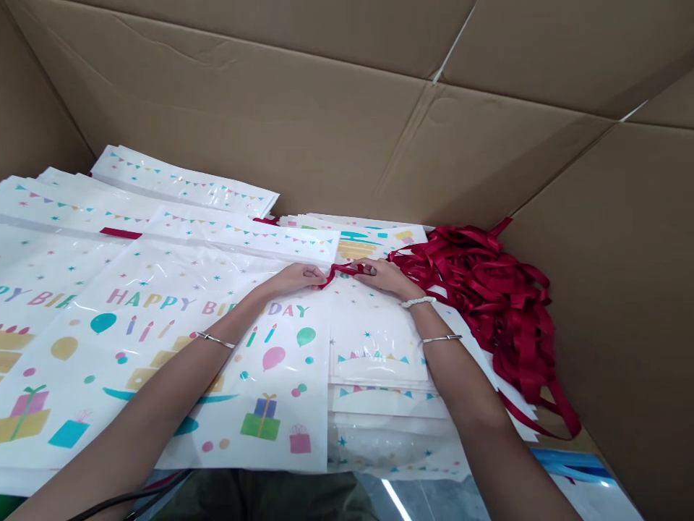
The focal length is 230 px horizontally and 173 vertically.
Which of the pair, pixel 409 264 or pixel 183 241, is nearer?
pixel 183 241

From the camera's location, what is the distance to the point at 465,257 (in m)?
0.585

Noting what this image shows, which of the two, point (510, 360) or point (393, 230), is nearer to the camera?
point (510, 360)

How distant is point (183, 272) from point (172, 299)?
0.065 meters

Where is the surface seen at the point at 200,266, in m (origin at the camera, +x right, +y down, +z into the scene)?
(-0.272, 0.015, 0.392)

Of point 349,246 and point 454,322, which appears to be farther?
point 349,246

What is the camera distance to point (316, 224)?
2.105 feet

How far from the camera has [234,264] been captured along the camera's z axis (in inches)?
16.50

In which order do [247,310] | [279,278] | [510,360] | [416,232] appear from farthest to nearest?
[416,232], [510,360], [279,278], [247,310]

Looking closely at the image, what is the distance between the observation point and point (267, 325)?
33.9 cm

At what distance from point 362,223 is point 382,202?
0.324ft

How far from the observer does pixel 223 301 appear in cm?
38.6

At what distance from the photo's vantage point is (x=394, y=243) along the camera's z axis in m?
0.639

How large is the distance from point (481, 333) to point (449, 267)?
19.2 cm

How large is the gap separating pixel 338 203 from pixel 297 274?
13.28 inches

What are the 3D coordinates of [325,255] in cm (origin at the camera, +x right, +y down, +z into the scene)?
(-4.8, -1.4, 47.8)

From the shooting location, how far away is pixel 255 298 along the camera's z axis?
1.123 ft

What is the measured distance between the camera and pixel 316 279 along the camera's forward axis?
0.413m

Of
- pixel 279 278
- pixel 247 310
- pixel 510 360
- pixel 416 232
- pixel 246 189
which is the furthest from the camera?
pixel 416 232

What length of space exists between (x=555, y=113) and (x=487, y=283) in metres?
0.426

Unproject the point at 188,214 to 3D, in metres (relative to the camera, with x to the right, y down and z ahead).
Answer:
(-0.336, -0.129, 0.445)

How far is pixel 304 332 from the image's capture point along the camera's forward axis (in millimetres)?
338

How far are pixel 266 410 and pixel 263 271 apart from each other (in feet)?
0.917
